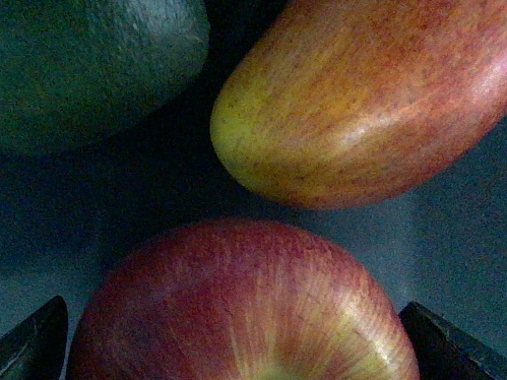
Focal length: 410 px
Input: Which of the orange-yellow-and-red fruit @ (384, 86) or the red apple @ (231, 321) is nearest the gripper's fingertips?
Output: It would be the red apple.
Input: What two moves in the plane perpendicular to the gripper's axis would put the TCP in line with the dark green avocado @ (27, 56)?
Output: Move the gripper 4.2 centimeters to the left and 5.9 centimeters up.
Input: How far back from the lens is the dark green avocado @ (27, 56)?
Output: It's 7.9 centimeters away.
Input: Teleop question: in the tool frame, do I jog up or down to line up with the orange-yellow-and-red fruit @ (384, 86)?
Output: The gripper should go up.
